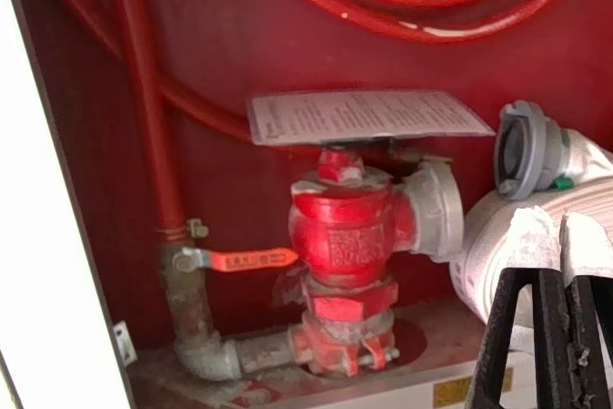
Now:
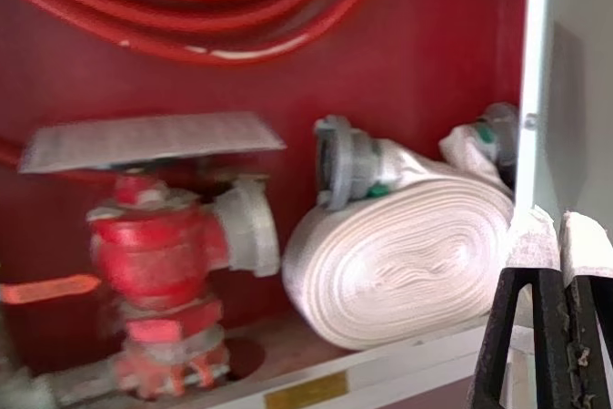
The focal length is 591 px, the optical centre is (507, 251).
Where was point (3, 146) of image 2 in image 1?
[218, 113]
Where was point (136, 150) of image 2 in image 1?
[354, 127]
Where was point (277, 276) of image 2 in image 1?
[448, 263]
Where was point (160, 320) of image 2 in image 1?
[344, 299]
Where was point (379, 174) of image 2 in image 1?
[566, 166]
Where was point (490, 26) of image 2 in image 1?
out of view
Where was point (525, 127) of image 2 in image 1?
out of view
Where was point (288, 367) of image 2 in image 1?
[452, 357]
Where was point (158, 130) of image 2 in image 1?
[365, 107]
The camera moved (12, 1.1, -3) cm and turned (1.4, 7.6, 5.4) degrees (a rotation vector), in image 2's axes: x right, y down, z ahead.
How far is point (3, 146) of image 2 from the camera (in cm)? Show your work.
In image 1: (218, 113)
Lens distortion: too large to triangulate
Depth by eye ~ 56.1 cm
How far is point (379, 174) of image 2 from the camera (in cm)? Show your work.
In image 1: (566, 166)
Lens distortion: small
Without the rotation = (566, 166) rotated by (-1.4, -7.6, -5.4) degrees = (480, 180)
Shift in x = 480 - 379 = 101 px
Pixels from centre = 480 - 507 = -27 px
Depth = (focal length * move right - pixels from centre * move ahead) / shift = (591 * 12 - (-27) * (-3)) / 101 = (7092 - 81) / 101 = 7011 / 101 = 69.4 cm
